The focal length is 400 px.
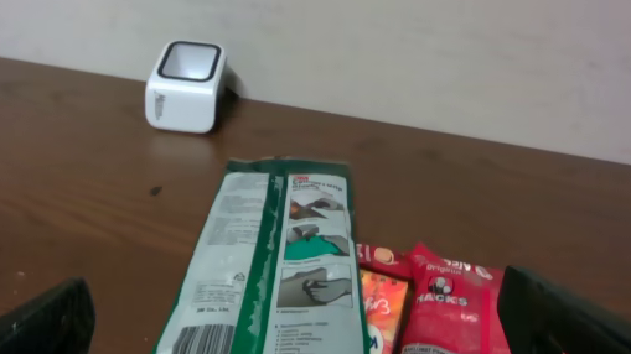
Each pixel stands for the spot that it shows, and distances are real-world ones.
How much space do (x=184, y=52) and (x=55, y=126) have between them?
18.8cm

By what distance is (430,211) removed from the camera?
43.6cm

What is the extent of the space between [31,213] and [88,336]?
1.074 ft

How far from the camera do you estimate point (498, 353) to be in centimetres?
25.2

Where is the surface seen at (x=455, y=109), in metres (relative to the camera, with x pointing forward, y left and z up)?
(0.602, -0.204, 0.100)

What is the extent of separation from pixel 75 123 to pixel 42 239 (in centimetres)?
22.5

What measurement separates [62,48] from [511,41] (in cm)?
68.5

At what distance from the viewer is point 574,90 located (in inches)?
22.32

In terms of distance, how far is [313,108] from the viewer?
628mm

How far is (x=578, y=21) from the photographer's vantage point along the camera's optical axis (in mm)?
521

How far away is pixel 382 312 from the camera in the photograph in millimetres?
274

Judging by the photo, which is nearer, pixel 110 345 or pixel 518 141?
pixel 110 345

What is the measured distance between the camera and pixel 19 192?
1.193 feet

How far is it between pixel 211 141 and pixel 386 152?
227 millimetres

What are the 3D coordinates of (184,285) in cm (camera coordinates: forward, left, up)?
(29.1, 9.7, -7.9)

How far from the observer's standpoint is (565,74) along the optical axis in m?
0.557

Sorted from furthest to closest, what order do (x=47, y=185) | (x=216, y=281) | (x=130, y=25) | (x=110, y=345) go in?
1. (x=130, y=25)
2. (x=47, y=185)
3. (x=216, y=281)
4. (x=110, y=345)

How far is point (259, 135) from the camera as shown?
52.9cm

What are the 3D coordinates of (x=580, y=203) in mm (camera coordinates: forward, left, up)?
(494, -311, -31)

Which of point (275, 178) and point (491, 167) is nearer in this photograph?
point (275, 178)

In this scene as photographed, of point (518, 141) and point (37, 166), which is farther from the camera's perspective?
point (518, 141)

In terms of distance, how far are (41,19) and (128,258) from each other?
52.0 centimetres

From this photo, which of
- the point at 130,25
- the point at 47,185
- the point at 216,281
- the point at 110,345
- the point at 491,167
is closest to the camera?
the point at 110,345
